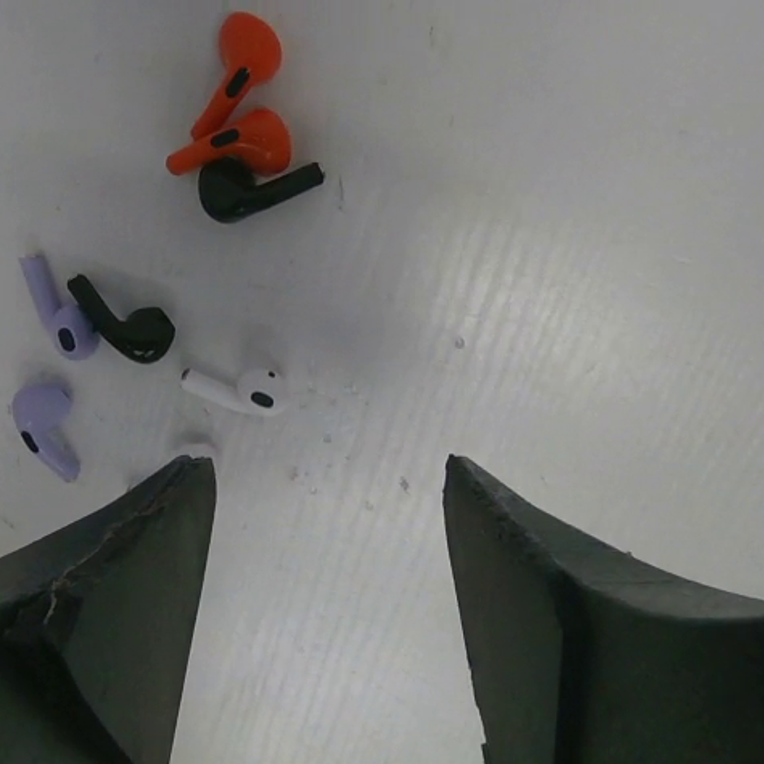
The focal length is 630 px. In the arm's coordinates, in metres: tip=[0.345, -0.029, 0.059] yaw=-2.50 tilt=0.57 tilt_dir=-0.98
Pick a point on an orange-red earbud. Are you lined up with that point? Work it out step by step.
Orange-red earbud: at (251, 49)
Going straight down, the gripper lands at: (323, 407)
Error right in the image ≈ -0.017 m
Error up in the image ≈ 0.096 m
Image right, in the arm's axes = (cos(yaw), sin(yaw)) = (cos(-2.50), sin(-2.50)) = (-0.801, -0.598)
Image up, in the arm's axes = (-sin(yaw), cos(yaw)) = (0.598, -0.801)
Move = error right * image right + error up * image up = -0.017 * (-0.801, -0.598) + 0.096 * (0.598, -0.801) = (0.071, -0.067) m
New position = tip + move = (0.345, -0.029) + (0.071, -0.067) = (0.416, -0.096) m
Distance to move = sqrt(0.071^2 + (-0.067)^2) = 0.098 m
Lined up (within 0.02 m)? 0.098 >= 0.02, so no
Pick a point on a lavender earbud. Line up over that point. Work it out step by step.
Lavender earbud: at (65, 322)
Going straight down, the gripper lands at: (323, 407)
Error right in the image ≈ -0.069 m
Error up in the image ≈ 0.029 m
Image right, in the arm's axes = (cos(yaw), sin(yaw)) = (cos(-2.50), sin(-2.50)) = (-0.801, -0.598)
Image up, in the arm's axes = (-sin(yaw), cos(yaw)) = (0.598, -0.801)
Move = error right * image right + error up * image up = -0.069 * (-0.801, -0.598) + 0.029 * (0.598, -0.801) = (0.073, 0.018) m
New position = tip + move = (0.345, -0.029) + (0.073, 0.018) = (0.418, -0.011) m
Distance to move = sqrt(0.073^2 + 0.018^2) = 0.075 m
Lined up to begin with (within 0.02 m)? 0.075 >= 0.02, so no
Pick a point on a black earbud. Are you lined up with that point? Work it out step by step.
Black earbud: at (143, 336)
Going straight down, the gripper lands at: (323, 407)
Error right in the image ≈ -0.049 m
Error up in the image ≈ 0.024 m
Image right, in the arm's axes = (cos(yaw), sin(yaw)) = (cos(-2.50), sin(-2.50)) = (-0.801, -0.598)
Image up, in the arm's axes = (-sin(yaw), cos(yaw)) = (0.598, -0.801)
Move = error right * image right + error up * image up = -0.049 * (-0.801, -0.598) + 0.024 * (0.598, -0.801) = (0.054, 0.010) m
New position = tip + move = (0.345, -0.029) + (0.054, 0.010) = (0.399, -0.019) m
Distance to move = sqrt(0.054^2 + 0.010^2) = 0.055 m
Lined up (within 0.02 m)? 0.055 >= 0.02, so no
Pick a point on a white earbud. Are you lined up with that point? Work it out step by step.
White earbud: at (262, 393)
Going straight down, the gripper lands at: (323, 407)
Error right in the image ≈ -0.018 m
Error up in the image ≈ 0.006 m
Image right, in the arm's axes = (cos(yaw), sin(yaw)) = (cos(-2.50), sin(-2.50)) = (-0.801, -0.598)
Image up, in the arm's axes = (-sin(yaw), cos(yaw)) = (0.598, -0.801)
Move = error right * image right + error up * image up = -0.018 * (-0.801, -0.598) + 0.006 * (0.598, -0.801) = (0.018, 0.006) m
New position = tip + move = (0.345, -0.029) + (0.018, 0.006) = (0.363, -0.023) m
Distance to move = sqrt(0.018^2 + 0.006^2) = 0.019 m
Lined up (within 0.02 m)? 0.019 < 0.02, so yes
